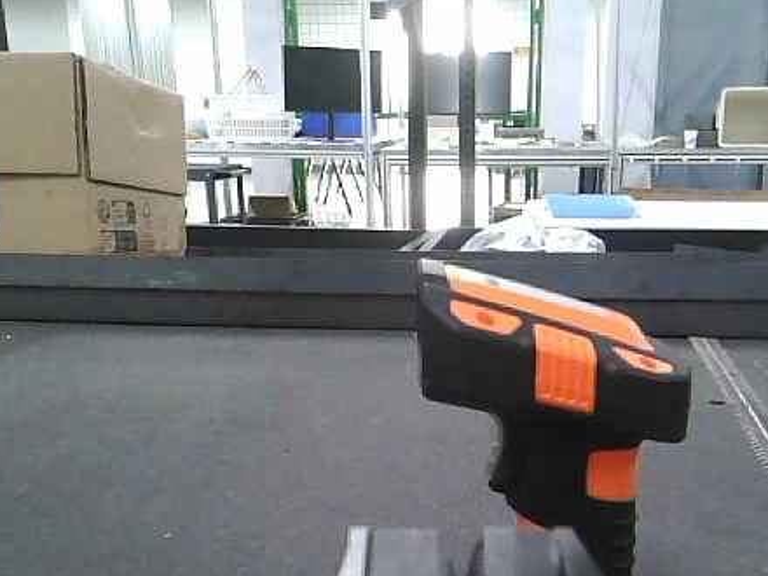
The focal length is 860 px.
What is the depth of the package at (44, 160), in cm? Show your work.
Physical size ≈ 21.7 cm
Edge pixels: (44, 53), (44, 252)
Size in pixels = 252 − 53 = 199 px
Distance from the camera = focal length × physical size / size in pixels = 860 × 21.7 / 199 = 93.8 cm
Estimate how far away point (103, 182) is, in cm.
101.5
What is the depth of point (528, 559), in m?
0.110
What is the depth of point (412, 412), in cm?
69.6
